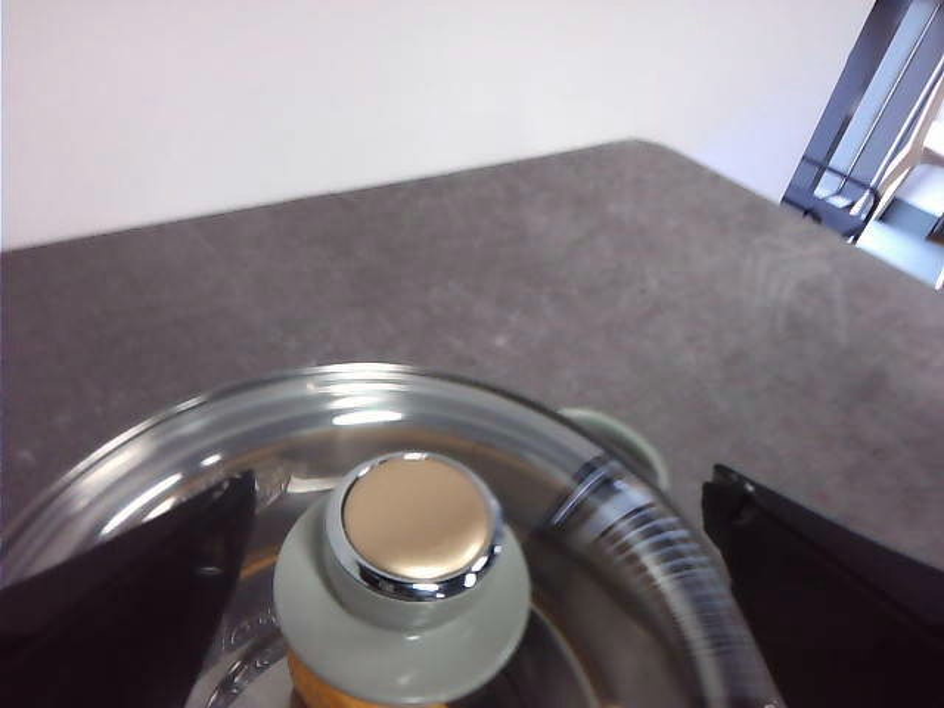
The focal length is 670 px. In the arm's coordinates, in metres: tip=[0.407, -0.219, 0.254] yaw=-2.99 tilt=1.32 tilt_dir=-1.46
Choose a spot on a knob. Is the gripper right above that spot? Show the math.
Knob: pixel (403, 578)
Spot straight below the gripper: (442, 672)
Gap right in the picture: about -0.013 m
Gap up in the picture: about 0.010 m
Picture right, in the arm's axes = (cos(yaw), sin(yaw)) = (cos(-2.99), sin(-2.99)) = (-0.989, -0.151)
Picture up, in the arm's axes = (-sin(yaw), cos(yaw)) = (0.151, -0.989)
Move = gap right * picture right + gap up * picture up = -0.013 * (-0.989, -0.151) + 0.010 * (0.151, -0.989) = (0.014, -0.008) m
Target = tip + move = (0.407, -0.219) + (0.014, -0.008) = (0.421, -0.227) m
Length of the move = sqrt(0.014^2 + (-0.008)^2) = 0.016 m
Lined up (within 0.02 m)? 0.016 < 0.02, so yes
